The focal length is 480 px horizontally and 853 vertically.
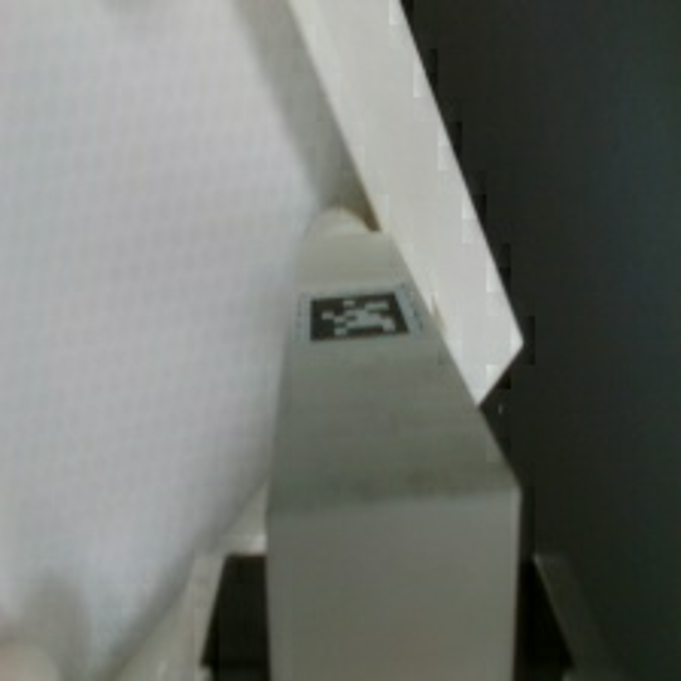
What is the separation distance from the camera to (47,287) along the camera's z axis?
178mm

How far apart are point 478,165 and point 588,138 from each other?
0.045 metres

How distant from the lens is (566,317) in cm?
20.4

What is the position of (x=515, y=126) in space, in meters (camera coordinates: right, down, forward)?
(0.067, -0.046, 0.189)

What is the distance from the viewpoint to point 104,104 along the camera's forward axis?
0.557 ft

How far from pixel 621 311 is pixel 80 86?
0.218 m

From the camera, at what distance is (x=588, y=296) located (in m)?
0.204

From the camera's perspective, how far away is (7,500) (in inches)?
7.40

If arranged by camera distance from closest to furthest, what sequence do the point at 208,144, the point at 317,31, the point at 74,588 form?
1. the point at 317,31
2. the point at 208,144
3. the point at 74,588

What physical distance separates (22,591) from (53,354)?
0.059 meters

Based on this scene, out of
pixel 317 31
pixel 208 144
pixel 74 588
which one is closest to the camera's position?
pixel 317 31

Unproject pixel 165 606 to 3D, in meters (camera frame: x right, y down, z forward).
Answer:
(-0.075, 0.064, 0.202)

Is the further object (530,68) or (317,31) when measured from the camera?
(530,68)

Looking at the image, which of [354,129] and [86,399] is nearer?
[354,129]

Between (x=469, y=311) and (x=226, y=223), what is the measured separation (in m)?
0.092

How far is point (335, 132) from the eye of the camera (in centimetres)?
18.0

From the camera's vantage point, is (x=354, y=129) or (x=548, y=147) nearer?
(x=354, y=129)

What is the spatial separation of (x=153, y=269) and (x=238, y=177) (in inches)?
1.48

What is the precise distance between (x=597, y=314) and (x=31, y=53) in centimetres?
22.4

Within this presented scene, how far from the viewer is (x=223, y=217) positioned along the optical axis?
18.1 cm

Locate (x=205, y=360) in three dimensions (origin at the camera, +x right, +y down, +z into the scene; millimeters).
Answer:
(-55, 6, 188)

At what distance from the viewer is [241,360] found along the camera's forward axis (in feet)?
0.623

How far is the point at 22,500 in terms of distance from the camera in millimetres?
189
